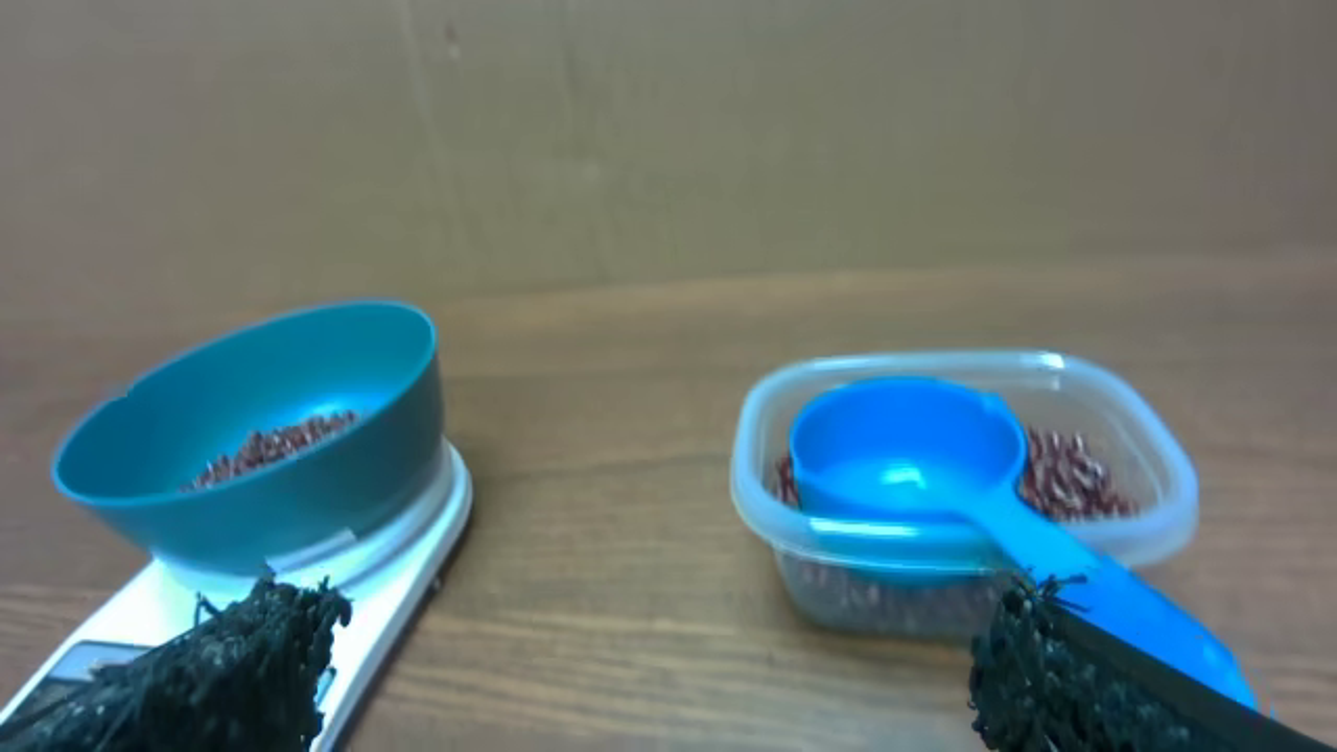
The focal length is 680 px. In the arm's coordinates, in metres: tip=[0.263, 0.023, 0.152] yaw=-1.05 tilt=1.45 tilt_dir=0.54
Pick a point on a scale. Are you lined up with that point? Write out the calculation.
Scale: at (383, 565)
Spot straight below the gripper: below the image
Gap right in the image ≈ -0.152 m
Gap up in the image ≈ 0.159 m
Image right, in the arm's axes = (cos(yaw), sin(yaw)) = (cos(-1.05), sin(-1.05)) = (0.498, -0.867)
Image up, in the arm's axes = (-sin(yaw), cos(yaw)) = (0.867, 0.498)
Move = gap right × image right + gap up × image up = -0.152 × (0.498, -0.867) + 0.159 × (0.867, 0.498) = (0.062, 0.211) m
Target = tip + move = (0.263, 0.023) + (0.062, 0.211) = (0.325, 0.234) m
Length of the move = √(0.062² + 0.211²) = 0.220 m
Lined up (within 0.02 m)? 0.220 ≥ 0.02, so no
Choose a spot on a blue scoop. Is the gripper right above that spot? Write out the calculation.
Blue scoop: at (907, 445)
Spot straight below the gripper: below the image
Gap right in the image ≈ 0.094 m
Gap up in the image ≈ 0.181 m
Image right, in the arm's axes = (cos(yaw), sin(yaw)) = (cos(-1.05), sin(-1.05)) = (0.498, -0.867)
Image up, in the arm's axes = (-sin(yaw), cos(yaw)) = (0.867, 0.498)
Move = gap right × image right + gap up × image up = 0.094 × (0.498, -0.867) + 0.181 × (0.867, 0.498) = (0.204, 0.009) m
Target = tip + move = (0.263, 0.023) + (0.204, 0.009) = (0.467, 0.032) m
Length of the move = √(0.204² + 0.009²) = 0.204 m
Lined up (within 0.02 m)? 0.204 ≥ 0.02, so no
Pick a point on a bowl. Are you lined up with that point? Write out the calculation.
Bowl: at (341, 356)
Spot straight below the gripper: below the image
Gap right in the image ≈ -0.205 m
Gap up in the image ≈ 0.278 m
Image right, in the arm's axes = (cos(yaw), sin(yaw)) = (cos(-1.05), sin(-1.05)) = (0.498, -0.867)
Image up, in the arm's axes = (-sin(yaw), cos(yaw)) = (0.867, 0.498)
Move = gap right × image right + gap up × image up = -0.205 × (0.498, -0.867) + 0.278 × (0.867, 0.498) = (0.139, 0.316) m
Target = tip + move = (0.263, 0.023) + (0.139, 0.316) = (0.402, 0.339) m
Length of the move = √(0.139² + 0.316²) = 0.345 m
Lined up (within 0.02 m)? 0.345 ≥ 0.02, so no
